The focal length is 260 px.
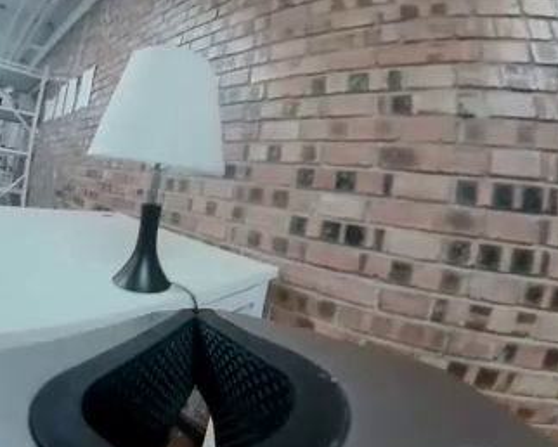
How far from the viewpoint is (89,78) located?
1.22m

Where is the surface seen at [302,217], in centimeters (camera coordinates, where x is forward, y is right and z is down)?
(67.3, 5.9, -1.5)

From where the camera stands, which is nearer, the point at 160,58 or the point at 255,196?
the point at 160,58

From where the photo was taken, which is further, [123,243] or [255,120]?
[255,120]

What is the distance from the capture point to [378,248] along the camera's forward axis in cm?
60.0

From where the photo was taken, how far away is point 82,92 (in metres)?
1.26

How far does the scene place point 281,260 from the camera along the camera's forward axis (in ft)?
2.29

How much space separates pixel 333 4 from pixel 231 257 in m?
0.76

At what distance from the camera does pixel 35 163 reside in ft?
5.68

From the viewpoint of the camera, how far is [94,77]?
119.5 cm

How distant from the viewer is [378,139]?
0.59 meters

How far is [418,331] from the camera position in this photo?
56.3 cm

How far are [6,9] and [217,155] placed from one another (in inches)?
173.61

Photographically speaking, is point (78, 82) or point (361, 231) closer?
point (361, 231)

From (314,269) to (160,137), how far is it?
0.49 meters

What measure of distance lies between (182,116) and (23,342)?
12.70 inches

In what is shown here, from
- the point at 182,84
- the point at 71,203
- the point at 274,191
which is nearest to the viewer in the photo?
the point at 182,84

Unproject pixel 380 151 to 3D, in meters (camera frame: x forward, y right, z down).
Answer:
(0.590, 0.234, -0.154)

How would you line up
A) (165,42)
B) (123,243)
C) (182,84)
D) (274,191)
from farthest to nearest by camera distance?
(165,42) > (274,191) > (123,243) > (182,84)

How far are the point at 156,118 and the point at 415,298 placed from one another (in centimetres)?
60.2

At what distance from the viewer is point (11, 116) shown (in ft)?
5.25

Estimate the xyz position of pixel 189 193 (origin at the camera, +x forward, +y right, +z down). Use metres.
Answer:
(0.835, -0.295, -0.099)

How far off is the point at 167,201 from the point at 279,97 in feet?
1.75
